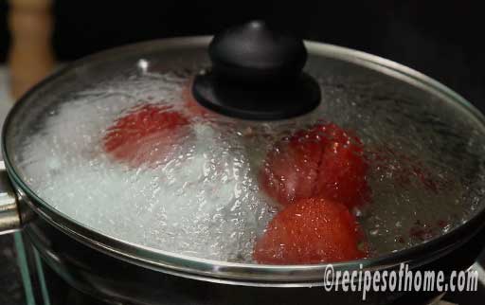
Q1. What's the camera's distance to the black lid knob located at (257,75) in cm?
A1. 47.9cm

Q2. Estimate, in the real 3D scene, the distance from the black lid knob located at (257,75) to the red tomato located at (311,235). I need it in cm.
A2. 10.3cm

Q3. Guess how far the surface at (128,119) is from the lens. I need it in cm.
A3. 49.8cm

Q4. From where this photo was taken, how far away is the red tomato located at (311,235) in cm?
A4. 42.4cm

Q5. Please identify which of the surface at (277,93) and the surface at (313,214) is nearest the camera.
A5. the surface at (313,214)

Q6. From the camera, how far is the surface at (183,119) in cm?
A6. 49.4cm

